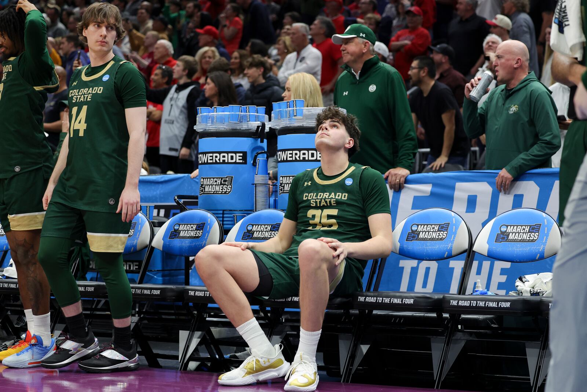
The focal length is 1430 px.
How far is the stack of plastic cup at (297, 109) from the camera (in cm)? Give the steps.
Opposite edges: (296, 99), (296, 117)
Actual span ≈ 13.2 cm
Span in pixels = 117 − 99 = 18 px
Depth = focal length × actual span ÷ span in pixels = 1430 × 13.2 ÷ 18 = 1048.7 cm
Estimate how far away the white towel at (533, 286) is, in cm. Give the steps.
Opposite edges: (509, 293), (551, 294)
Actual span ≈ 24.4 cm
Span in pixels = √((551 − 509)² + (294 − 293)²) = 42 px
Depth = focal length × actual span ÷ span in pixels = 1430 × 24.4 ÷ 42 = 830.8 cm
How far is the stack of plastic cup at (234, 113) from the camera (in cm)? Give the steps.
Opposite edges: (234, 105), (234, 122)
Actual span ≈ 12.9 cm
Span in pixels = 122 − 105 = 17 px
Depth = focal length × actual span ÷ span in pixels = 1430 × 12.9 ÷ 17 = 1085.1 cm
